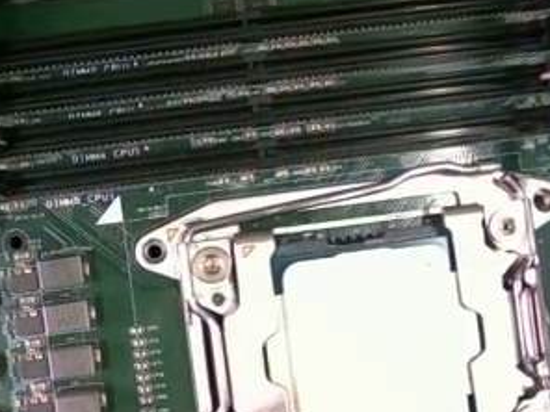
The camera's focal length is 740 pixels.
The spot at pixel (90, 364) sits 16.1 centimetres from the camera.
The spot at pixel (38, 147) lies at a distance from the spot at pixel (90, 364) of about 5.1 centimetres.
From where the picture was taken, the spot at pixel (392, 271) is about 17.0 centimetres away.
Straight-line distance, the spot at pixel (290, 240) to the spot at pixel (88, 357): 5.3 centimetres.
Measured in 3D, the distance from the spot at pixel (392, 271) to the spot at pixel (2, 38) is 10.6 centimetres.
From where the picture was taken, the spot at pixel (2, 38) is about 17.1 centimetres away.
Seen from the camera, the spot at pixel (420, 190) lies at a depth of 17.7 centimetres.
